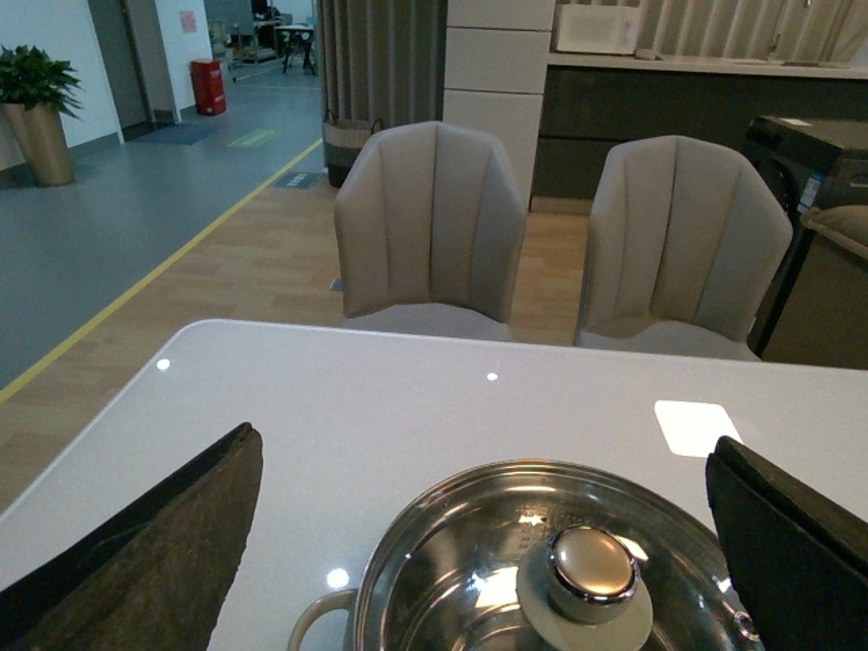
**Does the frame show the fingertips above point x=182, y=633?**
yes

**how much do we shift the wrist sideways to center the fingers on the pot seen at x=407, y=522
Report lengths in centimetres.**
left: 2.5 cm

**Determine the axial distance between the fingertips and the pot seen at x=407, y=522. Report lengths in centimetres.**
16.4 cm

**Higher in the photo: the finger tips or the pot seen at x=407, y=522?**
the finger tips

